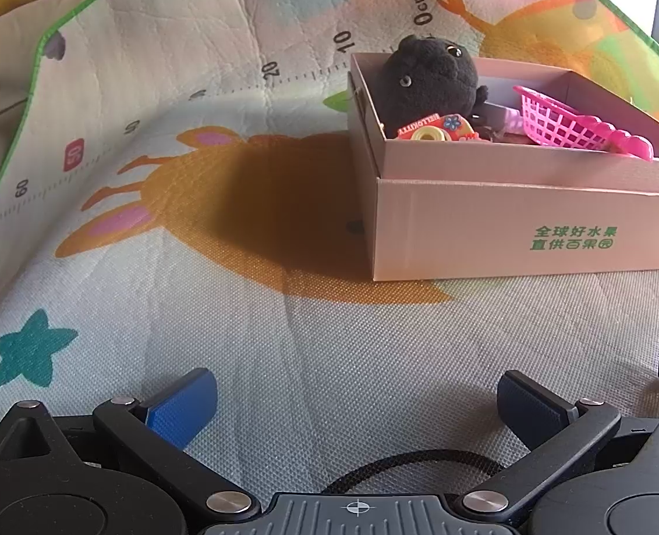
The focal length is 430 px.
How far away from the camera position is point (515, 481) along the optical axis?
0.064m

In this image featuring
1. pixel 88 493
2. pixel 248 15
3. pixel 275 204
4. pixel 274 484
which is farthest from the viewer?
pixel 248 15

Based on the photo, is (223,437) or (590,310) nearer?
(223,437)

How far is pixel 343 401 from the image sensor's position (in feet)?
0.499

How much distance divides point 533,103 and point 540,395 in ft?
0.679

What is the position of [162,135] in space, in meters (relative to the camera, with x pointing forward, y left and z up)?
(0.352, 0.148, 0.116)

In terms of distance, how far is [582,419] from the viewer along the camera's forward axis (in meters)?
0.078

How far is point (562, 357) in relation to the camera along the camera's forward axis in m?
0.160

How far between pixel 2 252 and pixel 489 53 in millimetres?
655

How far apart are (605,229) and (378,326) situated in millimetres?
120

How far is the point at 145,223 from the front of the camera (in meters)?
0.225

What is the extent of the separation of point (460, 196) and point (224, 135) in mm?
226

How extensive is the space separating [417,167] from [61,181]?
530 mm

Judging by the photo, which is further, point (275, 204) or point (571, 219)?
point (275, 204)

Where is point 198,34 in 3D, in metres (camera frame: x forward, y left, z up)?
(0.513, 0.182, 0.316)

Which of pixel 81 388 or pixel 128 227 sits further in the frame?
pixel 128 227

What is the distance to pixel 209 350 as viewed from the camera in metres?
0.167

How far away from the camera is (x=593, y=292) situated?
0.188 meters

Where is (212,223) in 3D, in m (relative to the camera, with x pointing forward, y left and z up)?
(0.231, 0.064, 0.024)

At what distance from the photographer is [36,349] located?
15.4cm

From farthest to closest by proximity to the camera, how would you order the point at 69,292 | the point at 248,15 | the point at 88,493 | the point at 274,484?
the point at 248,15
the point at 69,292
the point at 274,484
the point at 88,493

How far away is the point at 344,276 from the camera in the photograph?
20.5 cm

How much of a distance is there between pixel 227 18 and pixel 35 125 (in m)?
0.345
